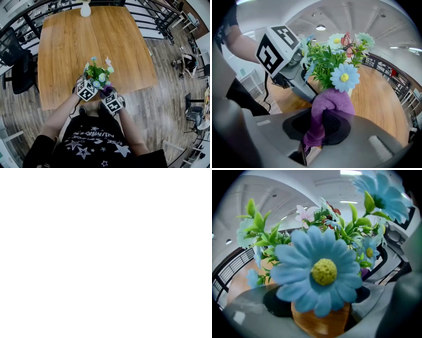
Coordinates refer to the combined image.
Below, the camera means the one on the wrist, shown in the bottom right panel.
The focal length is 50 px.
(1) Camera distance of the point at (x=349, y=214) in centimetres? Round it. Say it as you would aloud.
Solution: Three hundred nine centimetres
